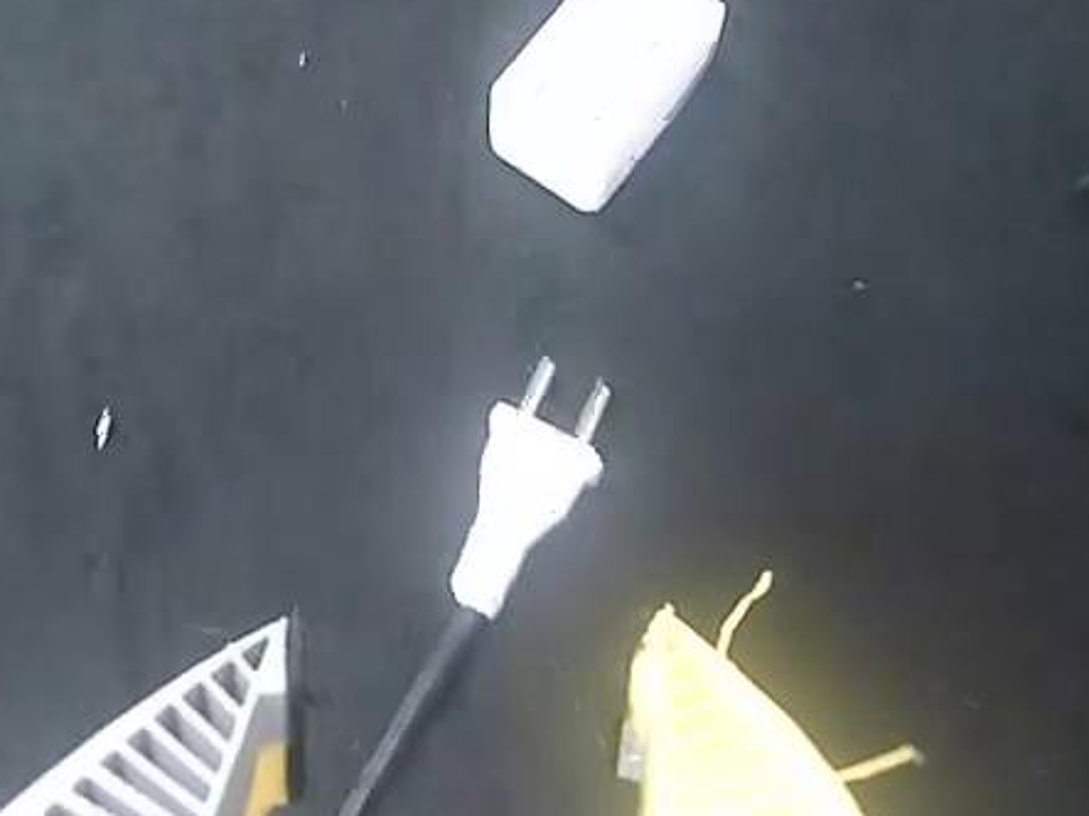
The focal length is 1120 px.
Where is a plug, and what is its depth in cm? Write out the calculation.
Pixel: (539, 465)
Edge pixels: (479, 479), (572, 501)
Apparent span = √((572 - 479)² + (501 - 479)²) = 96 px
Physical span ≈ 2.0 cm
Distance from the camera = focal length × physical span / apparent span = 1120 × 2.0 / 96 = 23.3 cm
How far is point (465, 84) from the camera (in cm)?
25.8
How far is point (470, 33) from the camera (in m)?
0.260
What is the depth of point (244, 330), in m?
0.255
